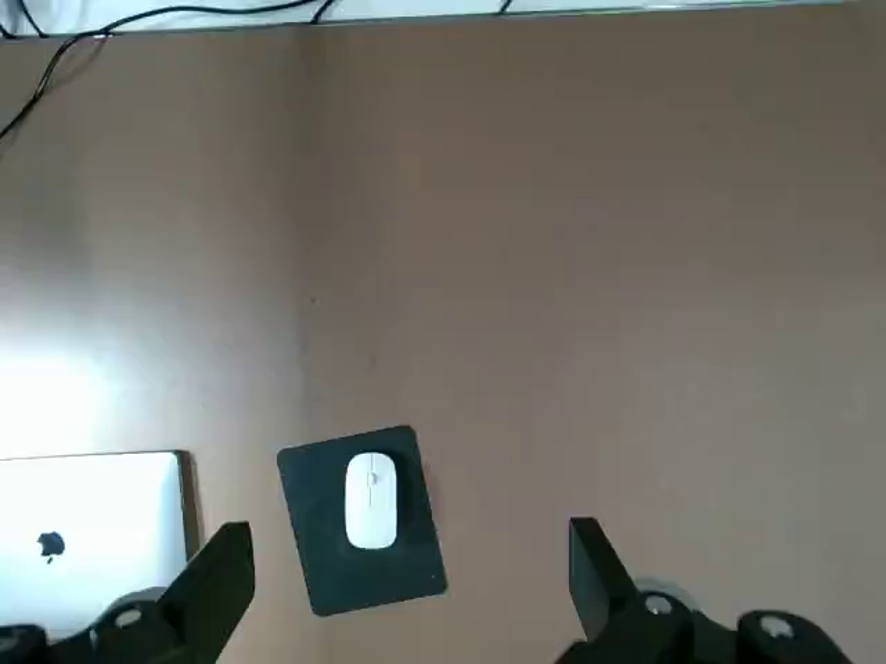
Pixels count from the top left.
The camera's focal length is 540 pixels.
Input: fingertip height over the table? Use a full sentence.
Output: The tool tip's height over the table is 455 mm.
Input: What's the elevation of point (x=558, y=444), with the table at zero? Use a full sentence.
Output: Measured up from the table, point (x=558, y=444) is at 0 mm.
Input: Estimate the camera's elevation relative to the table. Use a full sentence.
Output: The lens's height over the table is 606 mm.
